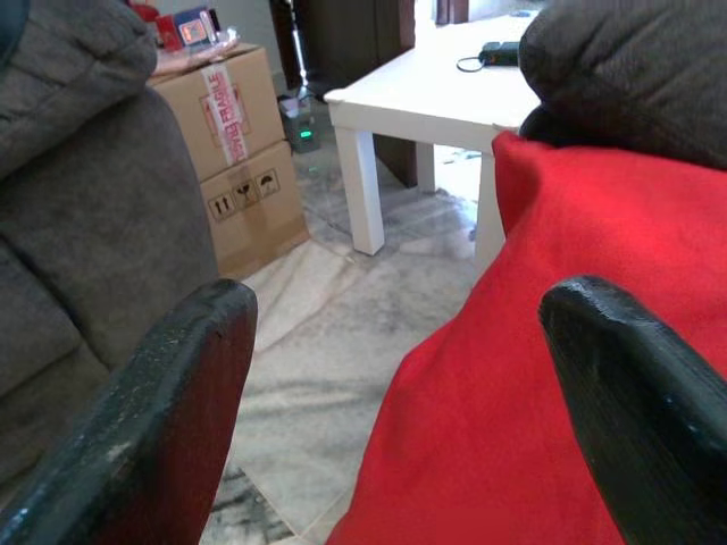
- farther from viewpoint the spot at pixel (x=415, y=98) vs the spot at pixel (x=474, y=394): the spot at pixel (x=415, y=98)
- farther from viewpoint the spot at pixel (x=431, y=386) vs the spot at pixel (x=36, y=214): the spot at pixel (x=36, y=214)
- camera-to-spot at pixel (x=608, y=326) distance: 3 inches
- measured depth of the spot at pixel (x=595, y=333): 3 inches
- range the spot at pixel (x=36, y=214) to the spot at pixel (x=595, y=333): 23 inches
